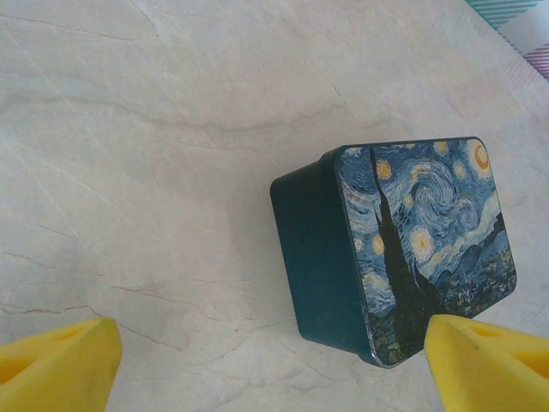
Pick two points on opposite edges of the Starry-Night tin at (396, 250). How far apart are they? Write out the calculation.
True size ≈ 12.6 cm
Opposite edges: (374, 144), (417, 351)
Size in the image = √((417 - 374)² + (351 - 144)²) = 211 px
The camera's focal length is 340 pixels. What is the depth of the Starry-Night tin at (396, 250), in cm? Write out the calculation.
Distance = focal length × true size / size in the image = 340 × 12.6 / 211 = 20.3 cm
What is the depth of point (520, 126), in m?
0.49
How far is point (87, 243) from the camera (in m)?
0.19
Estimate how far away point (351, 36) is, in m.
0.33
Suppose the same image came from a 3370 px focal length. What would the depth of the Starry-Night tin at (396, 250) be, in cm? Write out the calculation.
Distance = focal length × true size / size in the image = 3370 × 12.6 / 211 = 201.2 cm
